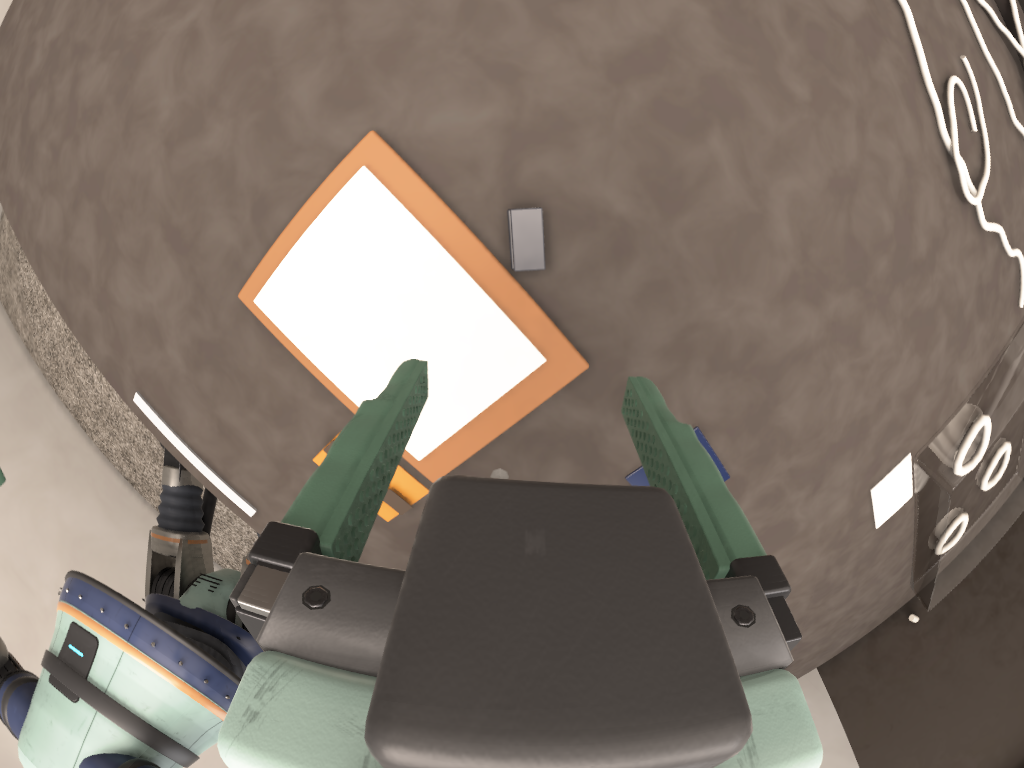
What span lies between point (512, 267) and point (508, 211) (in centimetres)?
3.7

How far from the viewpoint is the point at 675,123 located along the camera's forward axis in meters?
0.220

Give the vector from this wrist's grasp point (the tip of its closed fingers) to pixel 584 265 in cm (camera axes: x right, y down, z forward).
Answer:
(4.1, -7.9, 9.4)

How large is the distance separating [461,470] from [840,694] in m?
1.010

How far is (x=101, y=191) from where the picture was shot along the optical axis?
215 millimetres

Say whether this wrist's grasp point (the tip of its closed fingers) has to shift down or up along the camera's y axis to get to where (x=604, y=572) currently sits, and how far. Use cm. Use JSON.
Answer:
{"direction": "down", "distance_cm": 1.7}

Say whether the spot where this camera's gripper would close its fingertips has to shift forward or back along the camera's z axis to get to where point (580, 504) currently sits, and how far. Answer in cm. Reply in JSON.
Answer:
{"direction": "back", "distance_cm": 12.2}

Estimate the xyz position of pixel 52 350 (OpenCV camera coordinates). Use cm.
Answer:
(-200.5, -14.6, 99.6)

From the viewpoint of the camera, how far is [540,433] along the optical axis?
317 mm

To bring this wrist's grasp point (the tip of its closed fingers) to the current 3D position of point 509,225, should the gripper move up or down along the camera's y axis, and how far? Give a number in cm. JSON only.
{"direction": "up", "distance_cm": 10.1}

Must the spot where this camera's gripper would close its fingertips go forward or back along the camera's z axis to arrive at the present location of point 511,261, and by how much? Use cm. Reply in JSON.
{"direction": "forward", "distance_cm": 9.0}

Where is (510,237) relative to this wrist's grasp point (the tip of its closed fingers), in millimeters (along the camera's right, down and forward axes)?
(-7, -94, 84)

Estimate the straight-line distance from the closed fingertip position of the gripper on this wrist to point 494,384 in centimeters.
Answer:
12.4

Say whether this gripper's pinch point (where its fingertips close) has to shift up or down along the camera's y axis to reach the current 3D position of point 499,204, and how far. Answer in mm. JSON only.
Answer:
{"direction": "up", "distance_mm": 115}

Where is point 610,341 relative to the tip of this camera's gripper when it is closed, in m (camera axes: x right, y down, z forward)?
(0.063, -0.031, 0.117)

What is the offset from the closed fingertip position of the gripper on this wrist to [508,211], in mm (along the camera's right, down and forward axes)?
(-8, -109, 77)

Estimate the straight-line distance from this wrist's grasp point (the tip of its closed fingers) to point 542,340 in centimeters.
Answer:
11.6

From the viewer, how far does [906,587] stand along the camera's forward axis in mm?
496

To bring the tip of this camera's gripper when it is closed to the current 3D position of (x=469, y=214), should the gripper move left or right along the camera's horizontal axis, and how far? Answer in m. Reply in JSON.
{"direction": "left", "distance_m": 0.033}
